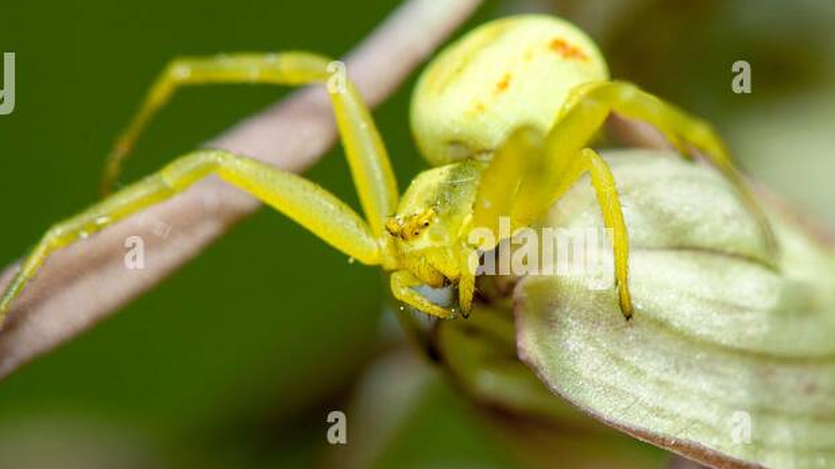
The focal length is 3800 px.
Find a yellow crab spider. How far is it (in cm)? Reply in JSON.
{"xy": [470, 140], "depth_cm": 9.1}
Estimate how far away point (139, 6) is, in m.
0.122
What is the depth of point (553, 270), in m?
0.084
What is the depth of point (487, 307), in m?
0.086
